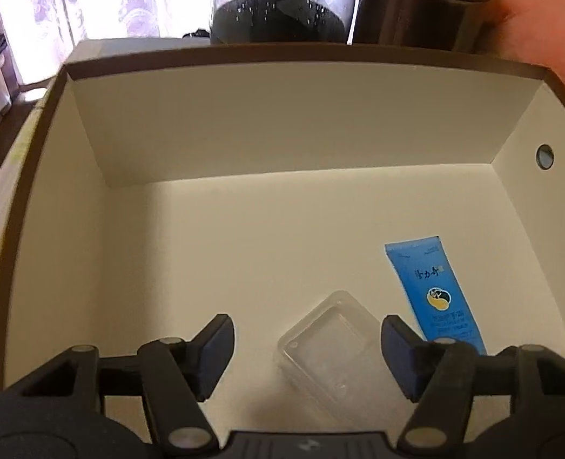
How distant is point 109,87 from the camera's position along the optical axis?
0.22 meters

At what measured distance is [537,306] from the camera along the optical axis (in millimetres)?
263

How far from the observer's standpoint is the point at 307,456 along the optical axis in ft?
0.18

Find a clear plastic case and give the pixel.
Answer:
(328, 351)

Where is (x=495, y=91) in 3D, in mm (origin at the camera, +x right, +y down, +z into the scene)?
(159, -104, 261)

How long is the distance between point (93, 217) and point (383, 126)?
215 mm

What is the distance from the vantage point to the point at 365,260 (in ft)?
0.91

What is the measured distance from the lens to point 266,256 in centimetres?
27.5

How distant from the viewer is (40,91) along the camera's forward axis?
145.8 centimetres

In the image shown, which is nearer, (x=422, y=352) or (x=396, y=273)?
(x=422, y=352)

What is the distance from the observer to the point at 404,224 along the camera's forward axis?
296 millimetres

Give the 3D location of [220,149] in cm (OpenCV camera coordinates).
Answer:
(-4.5, -5.7, 28.0)

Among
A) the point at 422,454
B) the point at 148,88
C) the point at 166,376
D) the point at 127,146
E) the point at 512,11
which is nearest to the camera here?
the point at 422,454

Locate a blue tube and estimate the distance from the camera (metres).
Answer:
(436, 295), 0.259 metres

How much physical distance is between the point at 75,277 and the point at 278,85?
16.7 cm

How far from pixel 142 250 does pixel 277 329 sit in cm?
10.7

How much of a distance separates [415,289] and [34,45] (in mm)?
1678

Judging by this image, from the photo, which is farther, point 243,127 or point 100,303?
point 243,127

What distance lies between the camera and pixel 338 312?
0.832 feet
